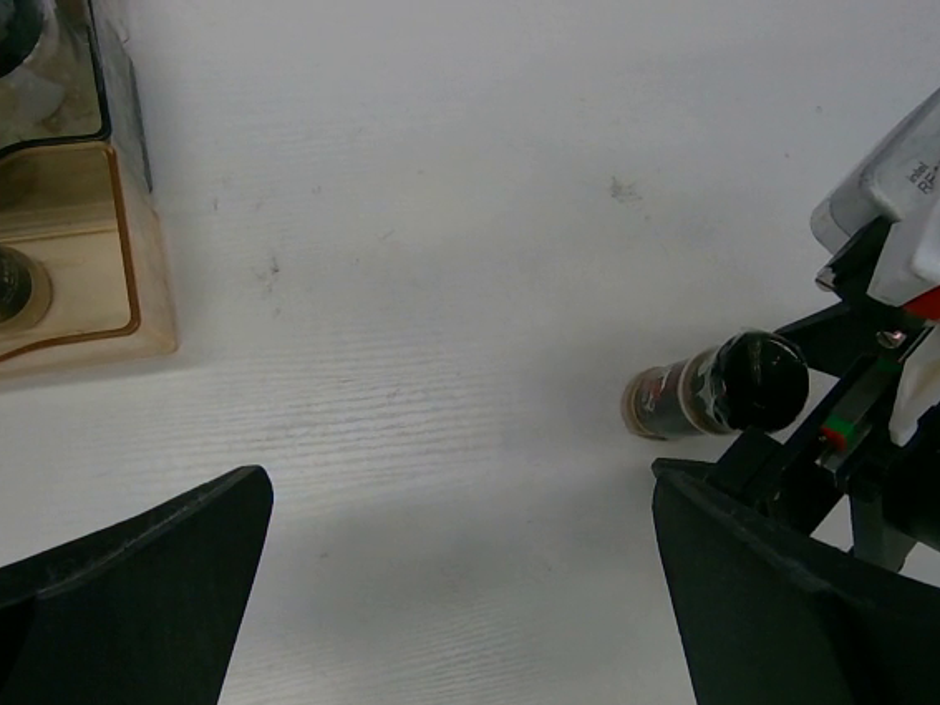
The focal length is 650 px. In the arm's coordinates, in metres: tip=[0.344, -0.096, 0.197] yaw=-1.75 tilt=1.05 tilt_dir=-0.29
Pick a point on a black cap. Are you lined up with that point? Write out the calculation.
Black cap: at (763, 369)
Spot straight below the gripper: (410, 497)
Gap right in the image ≈ 0.126 m
Gap up in the image ≈ 0.047 m
Image right, in the arm's axes = (cos(yaw), sin(yaw)) = (cos(-1.75), sin(-1.75)) = (-0.178, -0.984)
Image up, in the arm's axes = (-sin(yaw), cos(yaw)) = (0.984, -0.178)
Move = gap right · image right + gap up · image up = 0.126 · (-0.178, -0.984) + 0.047 · (0.984, -0.178) = (0.024, -0.132) m
Target = tip + move = (0.344, -0.096) + (0.024, -0.132) = (0.368, -0.228) m
Length of the move = √(0.024² + (-0.132)²) = 0.134 m
Lined up (within 0.02 m)? 0.134 ≥ 0.02, so no
